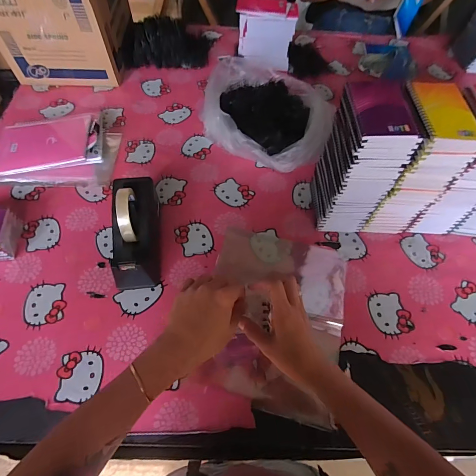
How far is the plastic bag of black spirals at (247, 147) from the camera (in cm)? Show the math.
Edge pixels: (205, 88), (329, 137)
True span ≈ 33.6 cm
Span in the image = √((329 - 205)² + (137 - 88)²) = 133 px
Focal length ≈ 310 px
Depth = focal length × true span / span in the image = 310 × 33.6 / 133 = 78.3 cm
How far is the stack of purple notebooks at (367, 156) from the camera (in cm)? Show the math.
Edge pixels: (393, 82), (339, 232)
True span ≈ 29.9 cm
Span in the image = √((393 - 339)² + (232 - 82)²) = 159 px
Depth = focal length × true span / span in the image = 310 × 29.9 / 159 = 58.3 cm
